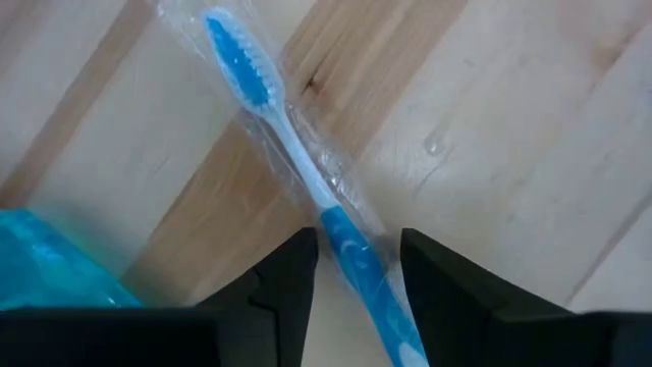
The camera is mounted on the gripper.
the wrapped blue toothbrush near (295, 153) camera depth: 0.092 m
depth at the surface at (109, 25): 0.085 m
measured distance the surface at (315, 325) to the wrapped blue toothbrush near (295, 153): 0.053 m
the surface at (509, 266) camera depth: 0.102 m
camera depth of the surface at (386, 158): 0.095 m
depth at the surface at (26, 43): 0.084 m
